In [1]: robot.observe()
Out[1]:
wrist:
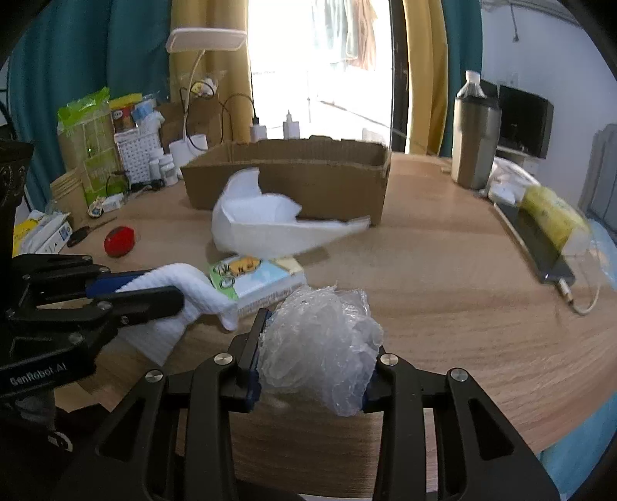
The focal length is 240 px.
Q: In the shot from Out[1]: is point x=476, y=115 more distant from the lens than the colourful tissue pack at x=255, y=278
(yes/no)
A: yes
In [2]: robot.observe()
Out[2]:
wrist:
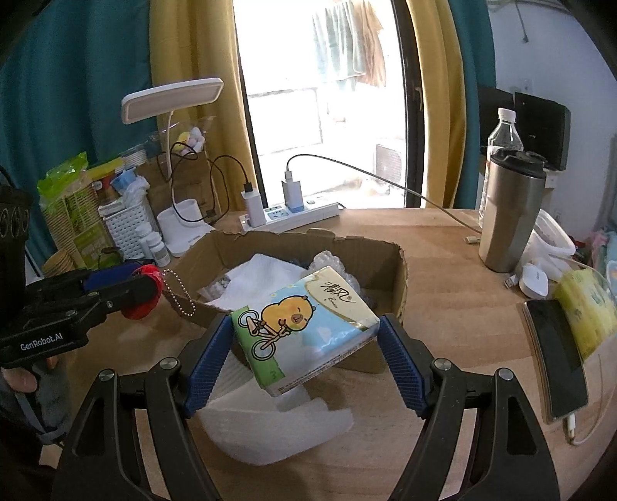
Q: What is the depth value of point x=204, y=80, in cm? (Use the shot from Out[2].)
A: 24.8 cm
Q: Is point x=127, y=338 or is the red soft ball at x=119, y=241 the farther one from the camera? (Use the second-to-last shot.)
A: the red soft ball at x=119, y=241
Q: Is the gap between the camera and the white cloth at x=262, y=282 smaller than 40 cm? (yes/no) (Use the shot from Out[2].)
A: yes
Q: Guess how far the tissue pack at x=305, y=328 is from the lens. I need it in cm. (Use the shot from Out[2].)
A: 10.6 cm
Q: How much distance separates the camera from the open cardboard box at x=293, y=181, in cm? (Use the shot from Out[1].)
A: 24.0 cm
